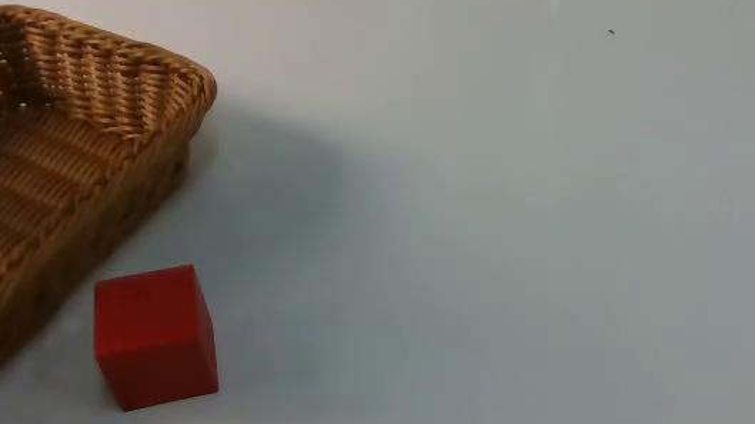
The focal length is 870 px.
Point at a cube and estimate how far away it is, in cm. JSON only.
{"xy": [154, 334], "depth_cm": 41.8}
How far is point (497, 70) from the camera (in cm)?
63.8
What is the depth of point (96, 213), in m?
0.47
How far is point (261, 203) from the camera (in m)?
0.55
